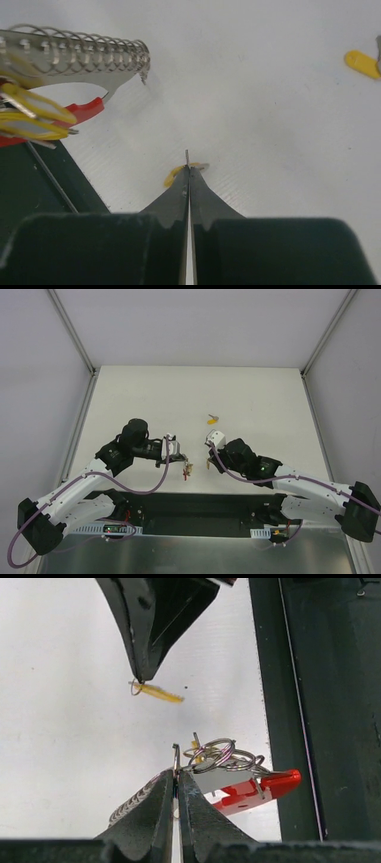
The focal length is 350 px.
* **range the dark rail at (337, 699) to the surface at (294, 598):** 125mm
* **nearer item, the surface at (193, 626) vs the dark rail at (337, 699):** the dark rail at (337, 699)
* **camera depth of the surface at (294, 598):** 389mm
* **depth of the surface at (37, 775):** 356mm
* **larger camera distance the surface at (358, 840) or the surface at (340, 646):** the surface at (340, 646)
